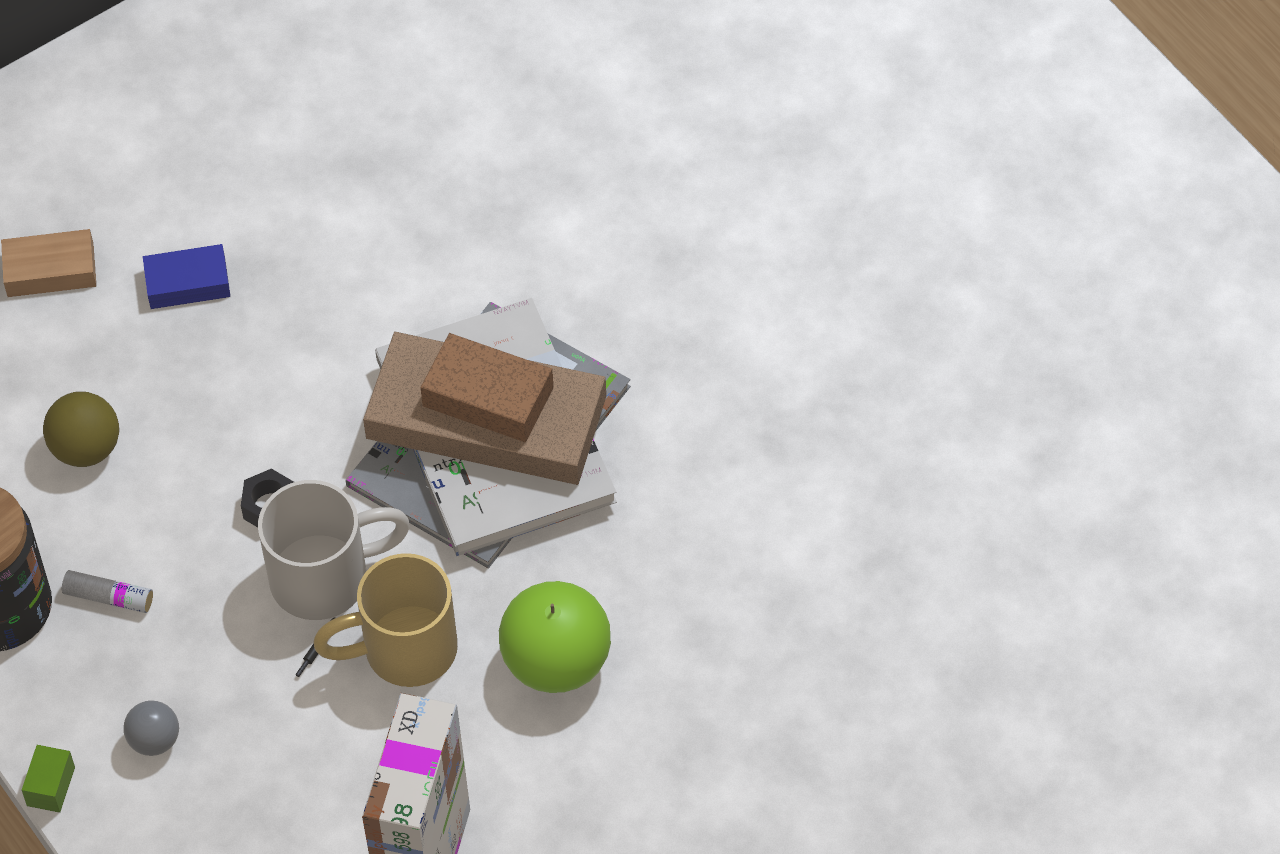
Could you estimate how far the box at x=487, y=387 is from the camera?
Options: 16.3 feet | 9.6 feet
9.6 feet
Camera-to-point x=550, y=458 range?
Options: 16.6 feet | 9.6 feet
9.6 feet
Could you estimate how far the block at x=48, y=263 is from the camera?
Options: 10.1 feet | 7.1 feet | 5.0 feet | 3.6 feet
10.1 feet
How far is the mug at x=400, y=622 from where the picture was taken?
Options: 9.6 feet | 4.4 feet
9.6 feet
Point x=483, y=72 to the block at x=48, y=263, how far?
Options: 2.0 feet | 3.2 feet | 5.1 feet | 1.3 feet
1.3 feet
